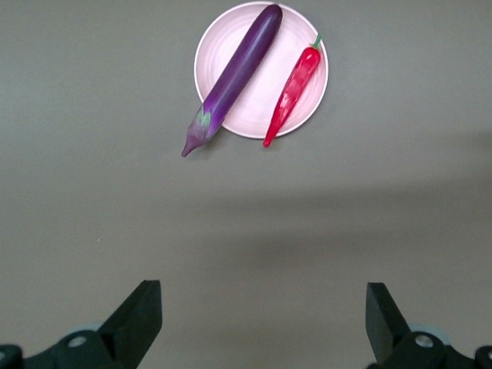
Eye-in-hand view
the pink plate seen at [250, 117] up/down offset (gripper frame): Up by 91 mm
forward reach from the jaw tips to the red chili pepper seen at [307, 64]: 355 mm
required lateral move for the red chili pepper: Right
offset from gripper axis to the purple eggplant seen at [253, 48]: Left by 38 mm / up by 187 mm
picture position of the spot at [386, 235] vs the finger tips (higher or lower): Higher
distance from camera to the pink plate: 538 mm
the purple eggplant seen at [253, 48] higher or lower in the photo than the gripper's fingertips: Higher
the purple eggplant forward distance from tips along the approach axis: 342 mm
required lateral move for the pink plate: Left
